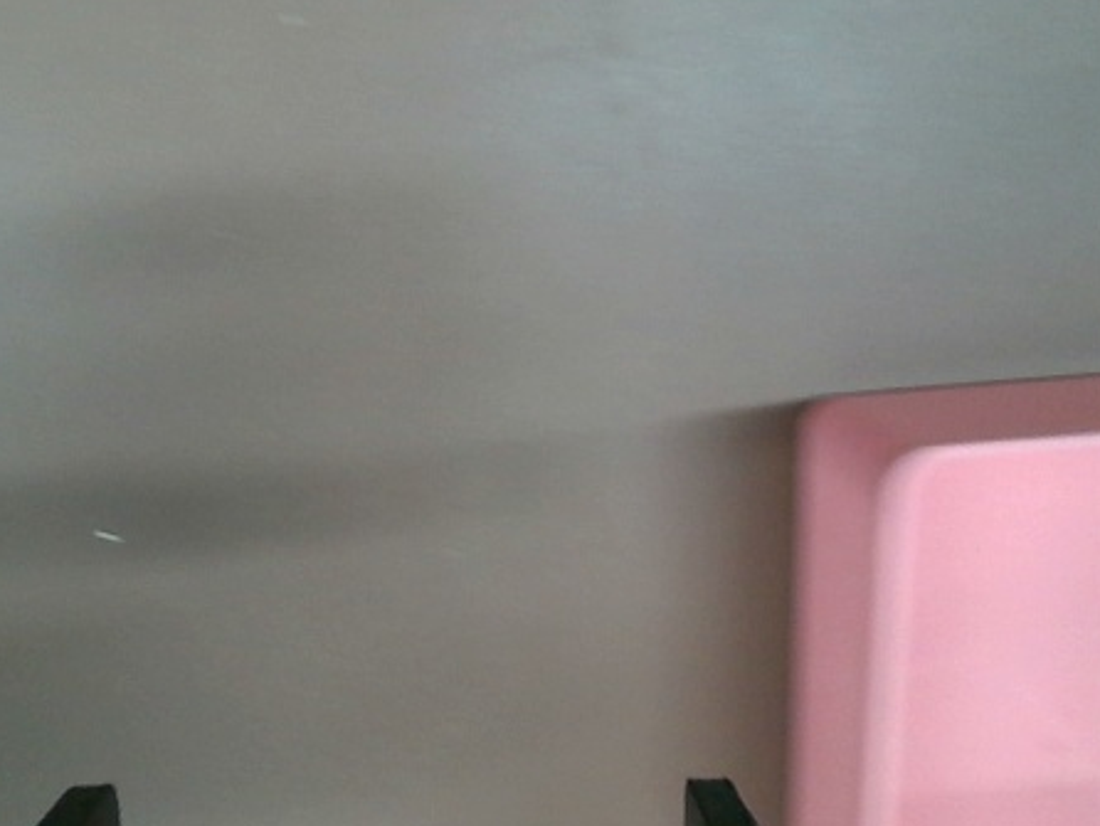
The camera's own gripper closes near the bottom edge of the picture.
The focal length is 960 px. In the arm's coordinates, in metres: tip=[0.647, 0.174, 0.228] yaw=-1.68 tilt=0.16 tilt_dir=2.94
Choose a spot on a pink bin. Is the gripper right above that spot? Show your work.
Pink bin: pixel (1022, 743)
Spot straight below the gripper: (442, 444)
Error right in the image ≈ 0.260 m
Error up in the image ≈ -0.144 m
Image right, in the arm's axes = (cos(yaw), sin(yaw)) = (cos(-1.68), sin(-1.68)) = (-0.109, -0.994)
Image up, in the arm's axes = (-sin(yaw), cos(yaw)) = (0.994, -0.109)
Move = error right × image right + error up × image up = 0.260 × (-0.109, -0.994) + (-0.144) × (0.994, -0.109) = (-0.171, -0.243) m
Goal = tip + move = (0.647, 0.174) + (-0.171, -0.243) = (0.476, -0.069) m
Distance to move = √((-0.171)² + (-0.243)²) = 0.297 m
Lined up (within 0.02 m)? 0.297 ≥ 0.02, so no
